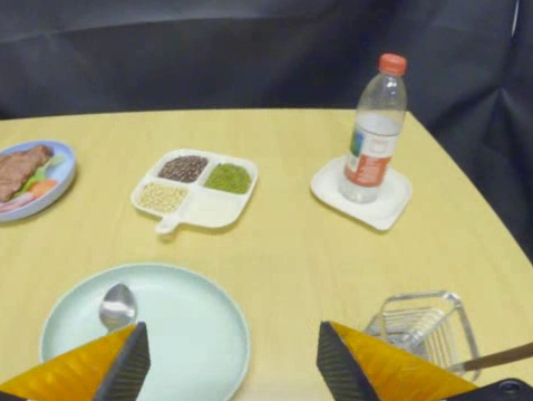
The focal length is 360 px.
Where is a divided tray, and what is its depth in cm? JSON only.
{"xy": [196, 191], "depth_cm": 50.1}
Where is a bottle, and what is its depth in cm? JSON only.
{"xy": [375, 131], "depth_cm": 42.4}
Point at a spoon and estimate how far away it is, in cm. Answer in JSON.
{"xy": [117, 308], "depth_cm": 33.4}
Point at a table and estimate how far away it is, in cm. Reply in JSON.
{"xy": [290, 256], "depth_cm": 42.1}
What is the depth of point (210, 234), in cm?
45.4
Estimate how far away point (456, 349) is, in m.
0.29
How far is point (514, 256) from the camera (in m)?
0.39
